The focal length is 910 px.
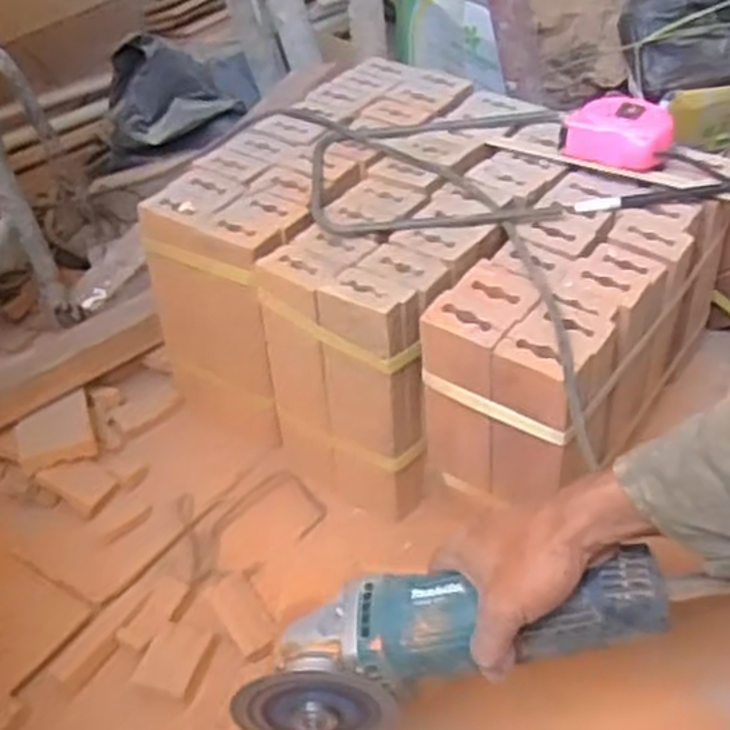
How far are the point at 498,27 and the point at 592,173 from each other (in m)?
0.199

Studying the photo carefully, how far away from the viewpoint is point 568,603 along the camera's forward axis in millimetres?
534

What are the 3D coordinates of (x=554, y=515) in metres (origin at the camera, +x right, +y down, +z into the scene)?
(0.110, 0.086, 0.515)

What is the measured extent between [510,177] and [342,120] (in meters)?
0.183

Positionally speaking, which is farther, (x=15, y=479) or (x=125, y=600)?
(x=15, y=479)

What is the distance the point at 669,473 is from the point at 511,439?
230 mm

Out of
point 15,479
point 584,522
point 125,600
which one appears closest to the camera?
point 584,522

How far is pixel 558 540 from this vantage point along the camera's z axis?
0.512 meters

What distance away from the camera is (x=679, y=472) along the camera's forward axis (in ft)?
1.548

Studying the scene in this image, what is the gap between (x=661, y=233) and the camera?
2.371 feet

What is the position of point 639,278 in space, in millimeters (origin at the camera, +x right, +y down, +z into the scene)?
(217, -68, 691)

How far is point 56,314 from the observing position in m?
0.981

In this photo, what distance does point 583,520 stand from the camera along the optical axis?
507 millimetres

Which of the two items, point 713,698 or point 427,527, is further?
point 427,527

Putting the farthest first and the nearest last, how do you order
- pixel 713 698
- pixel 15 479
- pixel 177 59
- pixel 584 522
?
pixel 177 59 → pixel 15 479 → pixel 713 698 → pixel 584 522

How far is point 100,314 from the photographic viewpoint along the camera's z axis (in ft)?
3.099

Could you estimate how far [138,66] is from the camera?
117.3 centimetres

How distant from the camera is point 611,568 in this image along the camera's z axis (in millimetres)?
534

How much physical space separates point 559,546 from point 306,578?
0.321 meters

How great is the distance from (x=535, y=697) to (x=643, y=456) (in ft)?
0.935

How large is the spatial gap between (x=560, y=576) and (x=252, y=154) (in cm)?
50.3

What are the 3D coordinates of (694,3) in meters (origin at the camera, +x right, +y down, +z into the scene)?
(0.472, -0.518, 1.233)
